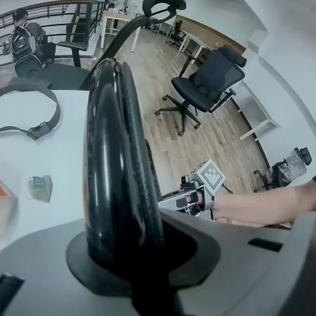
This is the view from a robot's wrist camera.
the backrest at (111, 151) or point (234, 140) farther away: Point (234, 140).
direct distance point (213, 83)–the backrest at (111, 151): 1.73 meters.
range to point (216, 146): 1.74 meters.
